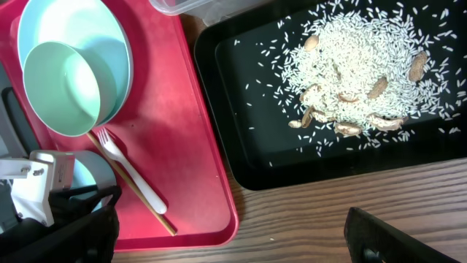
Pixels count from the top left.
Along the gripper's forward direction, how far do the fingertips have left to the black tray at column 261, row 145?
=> Something like 19.2 centimetres.
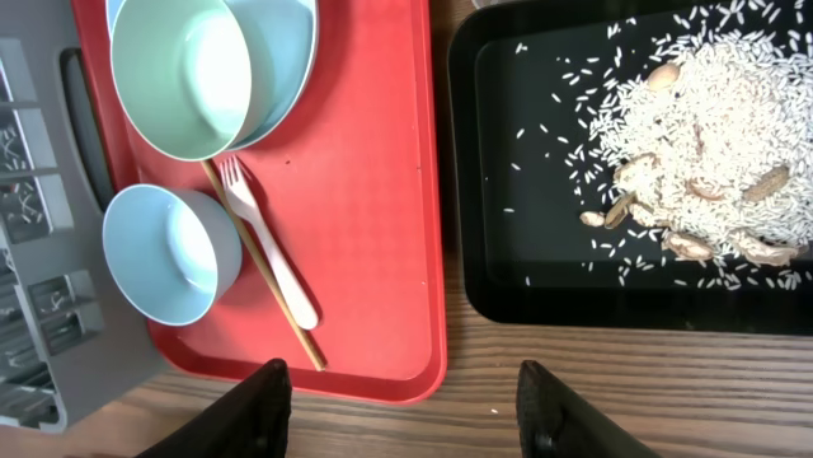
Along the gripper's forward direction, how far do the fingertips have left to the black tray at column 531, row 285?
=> Something like 17.6 centimetres.
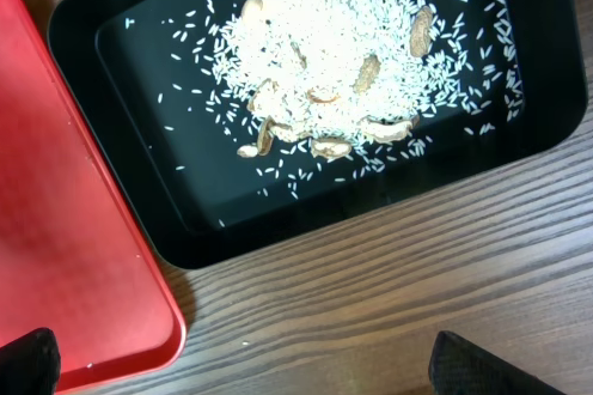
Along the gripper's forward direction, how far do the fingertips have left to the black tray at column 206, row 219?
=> Something like 19.6 centimetres.
